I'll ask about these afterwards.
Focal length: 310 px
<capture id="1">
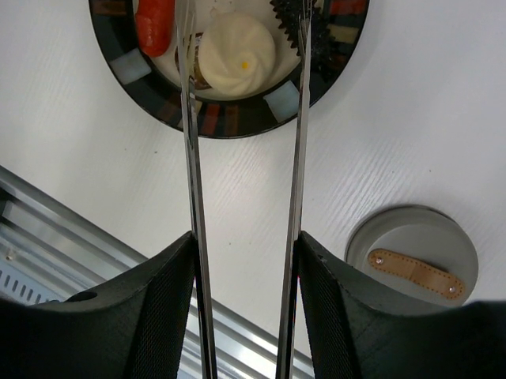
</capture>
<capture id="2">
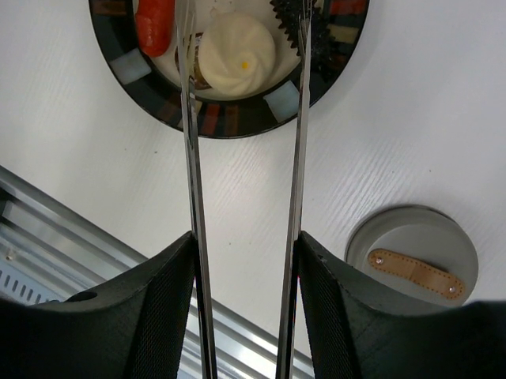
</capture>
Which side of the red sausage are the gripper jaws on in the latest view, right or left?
Right
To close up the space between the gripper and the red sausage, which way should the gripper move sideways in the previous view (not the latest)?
Left
